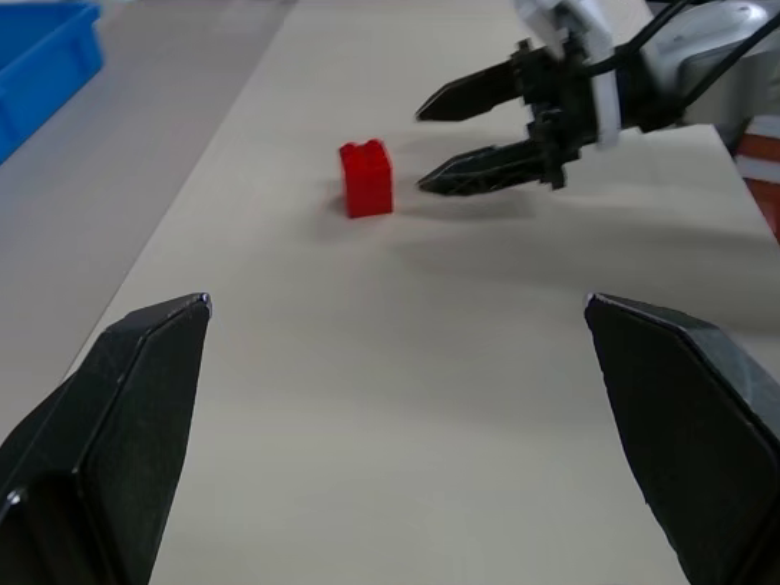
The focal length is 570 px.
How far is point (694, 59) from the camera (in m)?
0.285
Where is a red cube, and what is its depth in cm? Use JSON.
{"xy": [367, 177], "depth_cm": 34.7}
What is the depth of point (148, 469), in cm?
7.2
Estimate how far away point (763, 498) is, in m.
0.061
